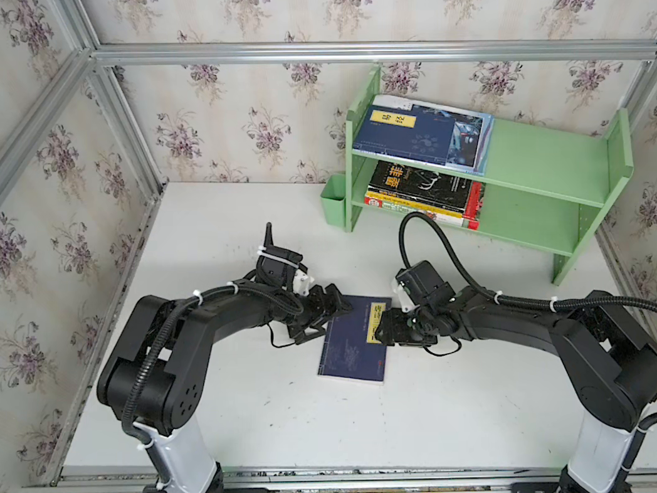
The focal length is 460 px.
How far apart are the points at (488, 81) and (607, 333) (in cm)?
72.0
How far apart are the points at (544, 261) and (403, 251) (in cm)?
41.1
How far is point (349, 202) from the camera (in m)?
1.033
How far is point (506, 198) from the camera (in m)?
1.041
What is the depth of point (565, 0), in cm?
94.7
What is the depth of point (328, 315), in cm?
85.2
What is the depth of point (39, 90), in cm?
83.5
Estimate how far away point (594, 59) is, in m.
1.038
